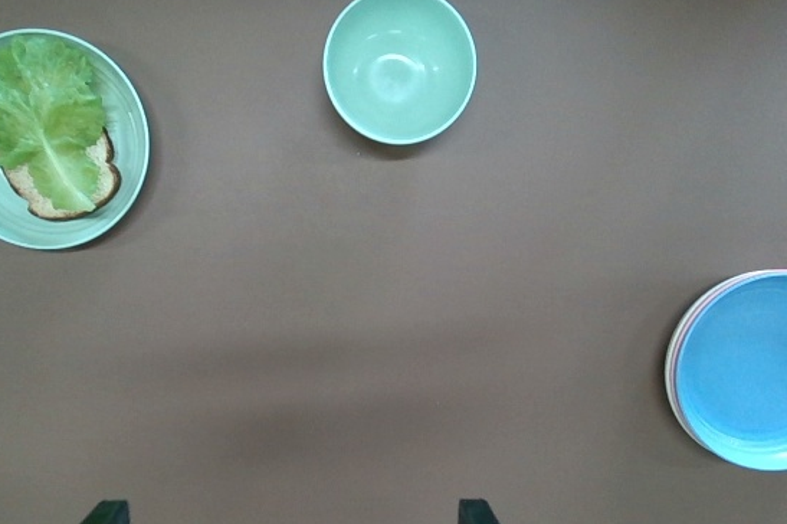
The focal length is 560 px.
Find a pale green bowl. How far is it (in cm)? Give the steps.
Location: (399, 53)
Endpoints: (344, 9), (454, 119)
Size in the image = sqrt((454 - 344)**2 + (119 - 9)**2) = 156 px
Real size ~ 13.7 cm
Depth = focal length * real size / size in the image = 560 * 13.7 / 156 = 49.2 cm
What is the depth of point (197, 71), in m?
0.537
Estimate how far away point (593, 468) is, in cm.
58.8
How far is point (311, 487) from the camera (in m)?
0.584
